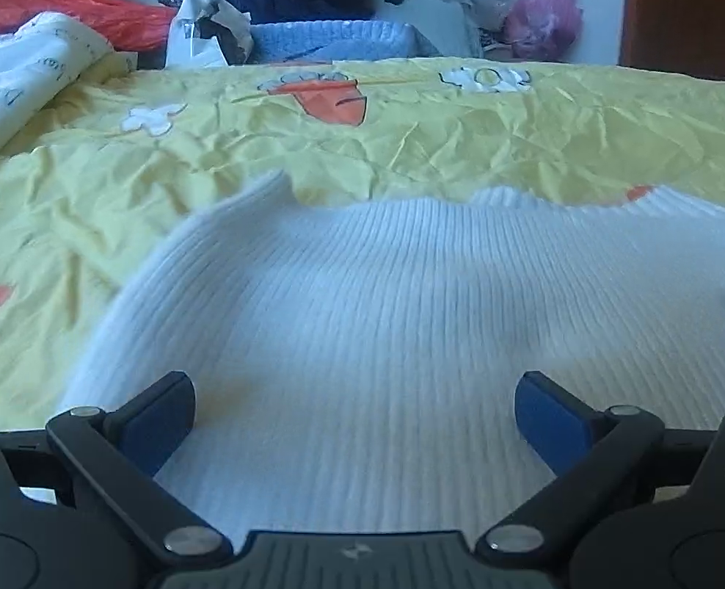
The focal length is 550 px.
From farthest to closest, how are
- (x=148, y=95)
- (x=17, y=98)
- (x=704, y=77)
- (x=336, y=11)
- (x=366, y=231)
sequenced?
(x=704, y=77)
(x=336, y=11)
(x=148, y=95)
(x=17, y=98)
(x=366, y=231)

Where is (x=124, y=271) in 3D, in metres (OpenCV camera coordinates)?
(-0.123, -0.010, 0.265)

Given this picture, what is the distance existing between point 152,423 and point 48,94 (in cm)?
45.9

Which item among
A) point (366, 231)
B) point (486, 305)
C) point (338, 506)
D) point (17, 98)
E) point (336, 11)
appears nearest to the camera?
point (338, 506)

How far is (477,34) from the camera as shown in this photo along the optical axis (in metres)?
1.648

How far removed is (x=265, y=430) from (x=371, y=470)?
3.3 cm

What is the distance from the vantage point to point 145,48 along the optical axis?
68.1 cm

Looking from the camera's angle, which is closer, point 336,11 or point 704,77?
point 336,11

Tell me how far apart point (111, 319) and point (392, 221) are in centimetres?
14.5

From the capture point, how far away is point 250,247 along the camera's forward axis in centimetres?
23.3

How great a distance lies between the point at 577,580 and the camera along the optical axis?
54 mm

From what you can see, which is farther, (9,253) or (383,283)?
(9,253)

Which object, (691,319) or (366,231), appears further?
(366,231)

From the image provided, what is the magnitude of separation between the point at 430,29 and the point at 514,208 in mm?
1489

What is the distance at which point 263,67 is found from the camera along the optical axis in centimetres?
59.7

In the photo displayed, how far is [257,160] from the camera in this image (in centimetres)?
36.6

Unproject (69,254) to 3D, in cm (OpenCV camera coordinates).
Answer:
(-16.5, -2.0, 27.8)

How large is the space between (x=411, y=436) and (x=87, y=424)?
0.299 feet

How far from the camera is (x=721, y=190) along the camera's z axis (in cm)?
33.2

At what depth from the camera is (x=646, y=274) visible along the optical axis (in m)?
0.224

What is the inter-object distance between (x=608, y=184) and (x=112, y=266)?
312 millimetres

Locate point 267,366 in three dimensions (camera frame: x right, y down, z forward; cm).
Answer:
(-3.1, 2.4, 17.7)

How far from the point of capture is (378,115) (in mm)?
429
